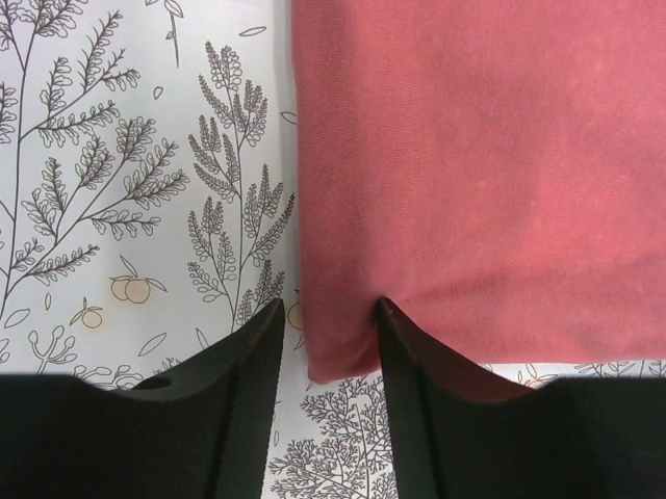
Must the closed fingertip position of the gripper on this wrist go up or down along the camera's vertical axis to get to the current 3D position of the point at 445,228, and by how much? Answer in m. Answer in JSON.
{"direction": "up", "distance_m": 0.028}

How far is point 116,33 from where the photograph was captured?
0.124 m

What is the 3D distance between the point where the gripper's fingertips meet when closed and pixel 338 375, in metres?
0.029

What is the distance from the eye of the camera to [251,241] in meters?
0.145

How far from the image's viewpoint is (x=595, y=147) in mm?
128

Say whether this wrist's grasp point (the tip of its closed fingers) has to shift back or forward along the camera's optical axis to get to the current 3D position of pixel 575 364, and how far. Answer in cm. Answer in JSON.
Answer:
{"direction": "forward", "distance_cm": 2.3}

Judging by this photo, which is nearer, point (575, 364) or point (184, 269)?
point (184, 269)

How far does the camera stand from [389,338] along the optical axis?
11.3cm

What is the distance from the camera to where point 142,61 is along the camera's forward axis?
0.127 meters

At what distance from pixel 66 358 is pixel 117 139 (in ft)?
0.274

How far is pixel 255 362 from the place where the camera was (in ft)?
0.308

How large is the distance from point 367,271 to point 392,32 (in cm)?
7.3

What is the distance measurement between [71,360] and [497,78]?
0.176 m

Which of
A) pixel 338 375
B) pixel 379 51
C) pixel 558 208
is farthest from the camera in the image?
pixel 338 375

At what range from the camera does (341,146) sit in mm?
125

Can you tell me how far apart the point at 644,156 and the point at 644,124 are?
0.035ft

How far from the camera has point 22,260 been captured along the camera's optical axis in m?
0.140

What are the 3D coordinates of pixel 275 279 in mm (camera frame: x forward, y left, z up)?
(150, 21, -9)

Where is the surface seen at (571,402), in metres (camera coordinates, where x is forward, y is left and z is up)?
(0.033, -0.019, -0.012)

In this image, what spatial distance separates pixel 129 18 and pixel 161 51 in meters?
0.013

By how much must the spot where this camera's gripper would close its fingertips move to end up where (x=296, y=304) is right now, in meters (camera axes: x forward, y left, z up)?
(0.004, 0.013, 0.000)

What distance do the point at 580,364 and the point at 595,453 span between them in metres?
0.168

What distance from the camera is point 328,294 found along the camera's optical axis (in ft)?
0.465

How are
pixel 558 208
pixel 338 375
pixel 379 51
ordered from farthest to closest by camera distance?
1. pixel 338 375
2. pixel 558 208
3. pixel 379 51

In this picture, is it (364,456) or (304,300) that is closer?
(304,300)

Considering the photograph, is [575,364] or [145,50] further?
[575,364]

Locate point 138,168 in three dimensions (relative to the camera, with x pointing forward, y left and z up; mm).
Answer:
(135, 65, 28)
